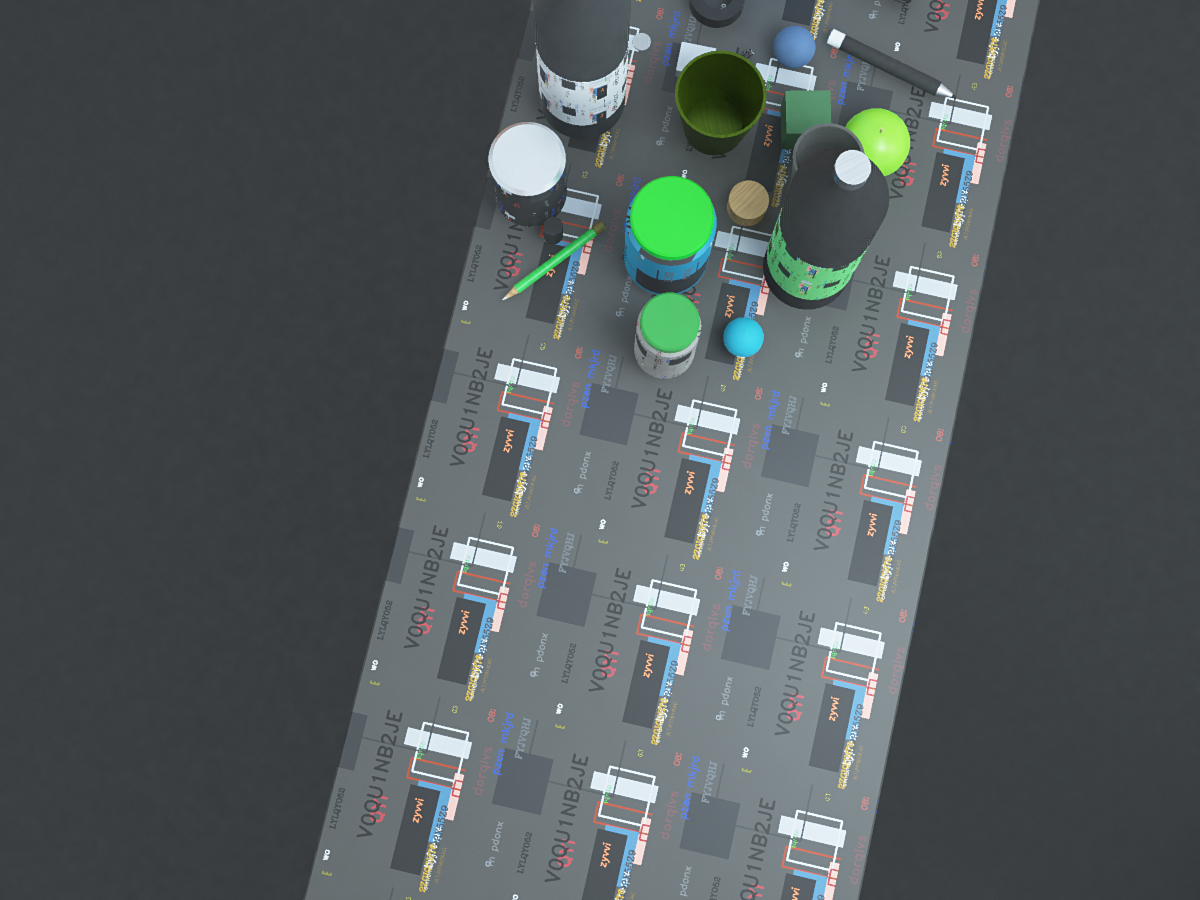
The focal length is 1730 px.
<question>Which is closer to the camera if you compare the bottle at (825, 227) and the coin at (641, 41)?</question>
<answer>the bottle</answer>
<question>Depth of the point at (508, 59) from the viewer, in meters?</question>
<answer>2.69m</answer>
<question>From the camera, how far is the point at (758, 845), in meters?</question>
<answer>1.66m</answer>
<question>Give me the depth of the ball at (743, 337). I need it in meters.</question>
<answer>1.70m</answer>
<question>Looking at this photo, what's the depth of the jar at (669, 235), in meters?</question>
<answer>1.61m</answer>
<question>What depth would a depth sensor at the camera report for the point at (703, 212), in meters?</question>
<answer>1.62m</answer>
